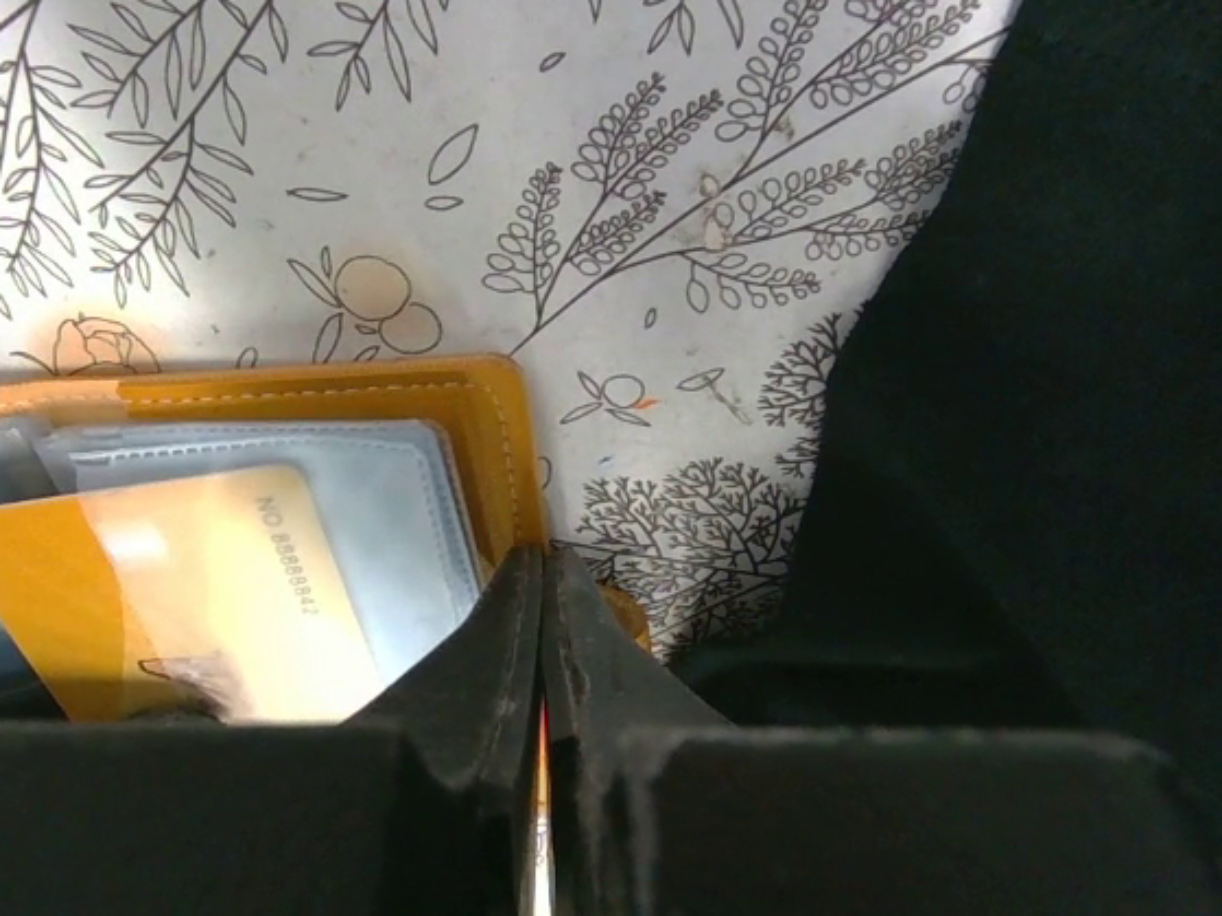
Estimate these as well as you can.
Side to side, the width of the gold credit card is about 6cm.
